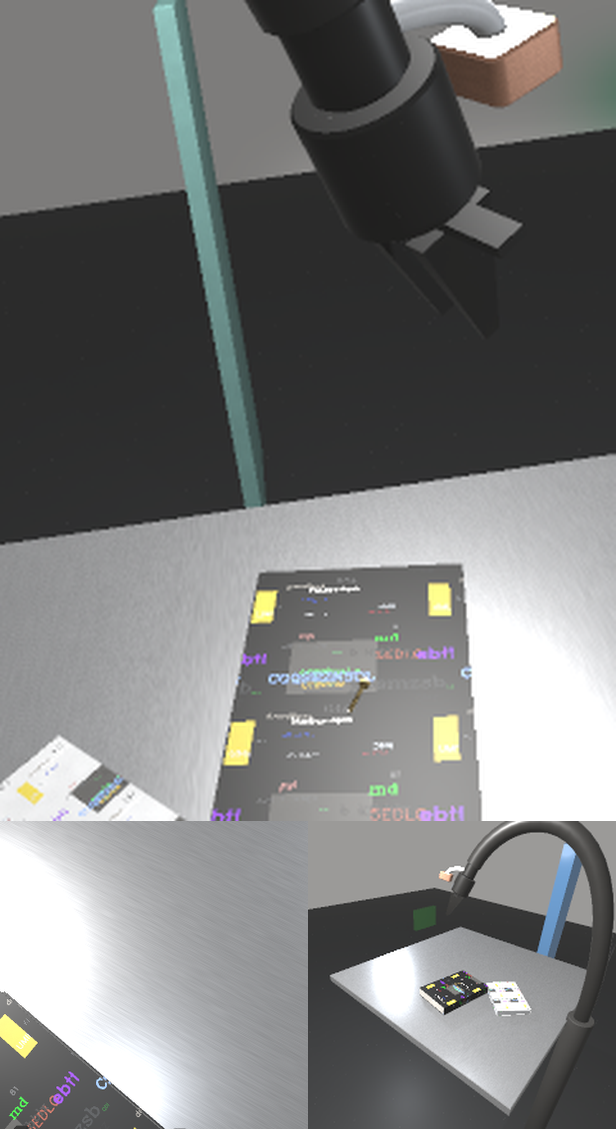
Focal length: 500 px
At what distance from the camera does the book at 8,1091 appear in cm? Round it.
36 centimetres
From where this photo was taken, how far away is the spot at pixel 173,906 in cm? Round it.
42 centimetres
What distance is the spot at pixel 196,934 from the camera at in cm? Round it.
42 centimetres
